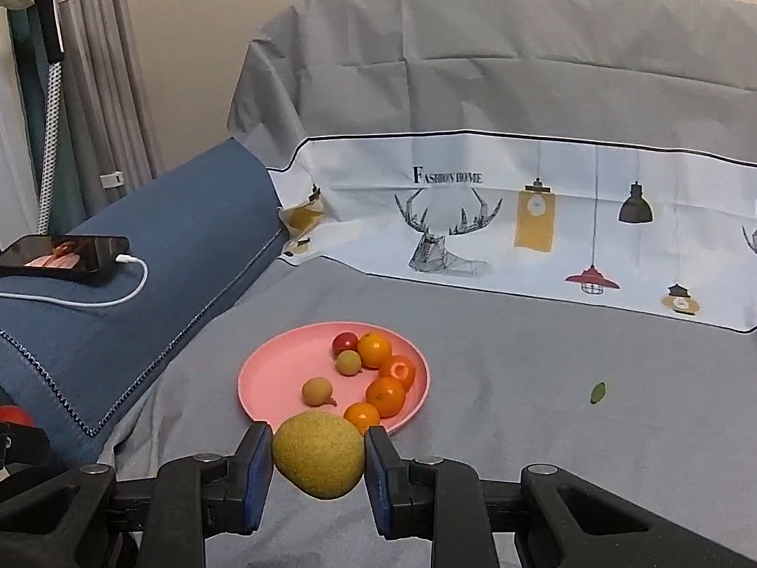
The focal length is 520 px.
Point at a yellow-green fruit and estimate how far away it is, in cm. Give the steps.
Pixel: (318, 449)
Endpoints: (296, 485), (344, 419)
Span in the image = sqrt((344 - 296)^2 + (485 - 419)^2) = 82 px
Physical span ≈ 2.2 cm
Distance from the camera = focal length * physical span / span in the image = 520 * 2.2 / 82 = 14.0 cm
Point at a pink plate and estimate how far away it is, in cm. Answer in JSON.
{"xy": [276, 371], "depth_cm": 57.5}
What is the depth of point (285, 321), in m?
0.663
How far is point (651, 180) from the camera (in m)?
0.675
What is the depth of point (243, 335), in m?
0.632
